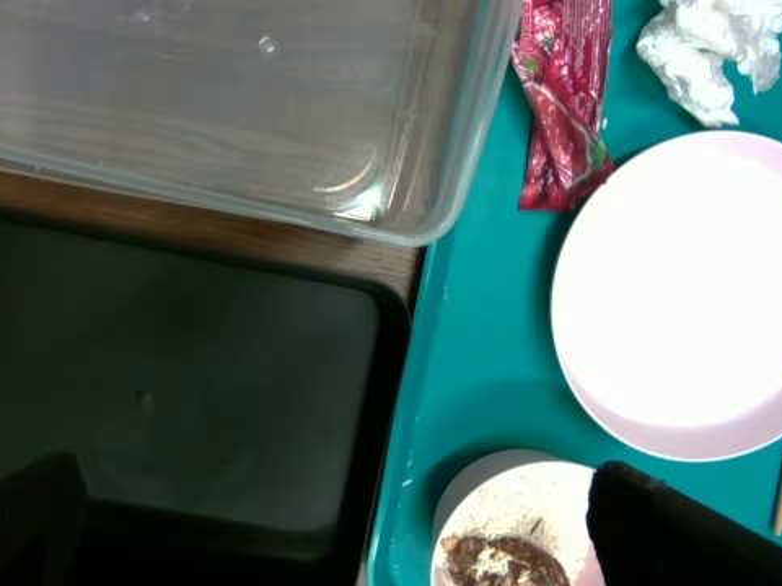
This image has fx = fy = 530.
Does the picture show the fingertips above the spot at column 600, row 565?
yes
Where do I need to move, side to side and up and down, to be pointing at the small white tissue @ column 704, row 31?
right: 18.8cm, up: 7.5cm
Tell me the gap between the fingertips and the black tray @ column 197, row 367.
approx. 22.5cm
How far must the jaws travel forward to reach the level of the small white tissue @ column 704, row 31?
approx. 23.0cm
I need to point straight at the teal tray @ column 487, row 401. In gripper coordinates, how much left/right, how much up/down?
right: 8.9cm, down: 12.3cm
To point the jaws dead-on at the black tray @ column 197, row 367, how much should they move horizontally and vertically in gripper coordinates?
left: 8.1cm, down: 10.0cm
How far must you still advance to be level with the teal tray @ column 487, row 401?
approx. 18.4cm
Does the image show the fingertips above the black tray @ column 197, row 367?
no
